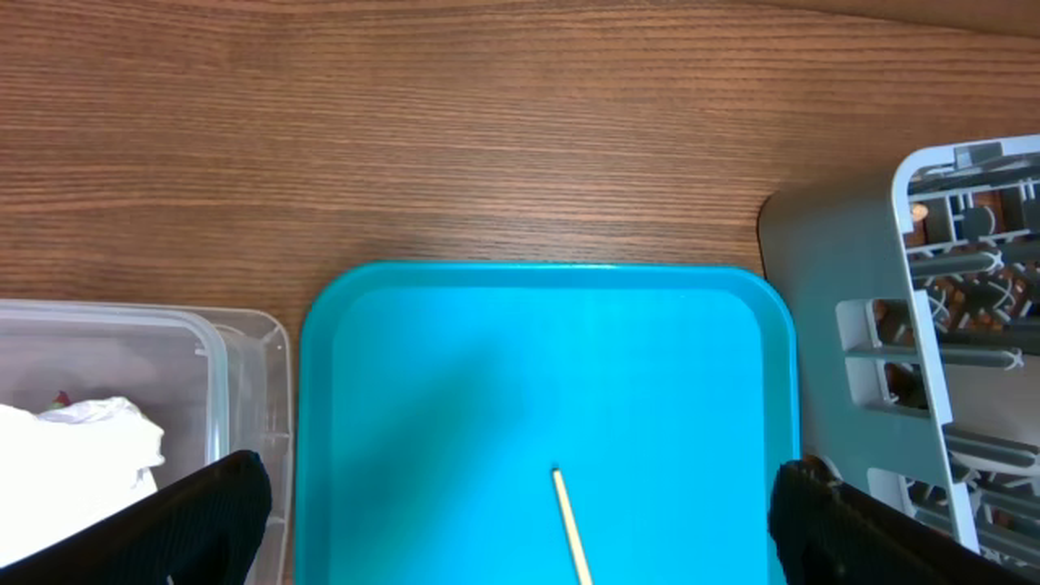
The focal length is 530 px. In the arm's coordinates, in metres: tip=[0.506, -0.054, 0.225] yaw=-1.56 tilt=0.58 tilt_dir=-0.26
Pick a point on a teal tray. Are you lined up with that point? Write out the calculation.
Teal tray: pixel (493, 372)
Going straight down, the gripper lands at: (453, 385)
Gap right in the image ≈ 0.024 m
Gap up in the image ≈ 0.008 m
Image right, in the arm's axes = (cos(yaw), sin(yaw)) = (cos(-1.56), sin(-1.56)) = (0.011, -1.000)
Image up, in the arm's axes = (-sin(yaw), cos(yaw)) = (1.000, 0.011)
Move = gap right * image right + gap up * image up = 0.024 * (0.011, -1.000) + 0.008 * (1.000, 0.011) = (0.008, -0.024) m
New position = tip + move = (0.506, -0.054) + (0.008, -0.024) = (0.514, -0.078) m
Length of the move = sqrt(0.008^2 + (-0.024)^2) = 0.025 m
Lined up (within 0.02 m)? 0.025 >= 0.02, so no
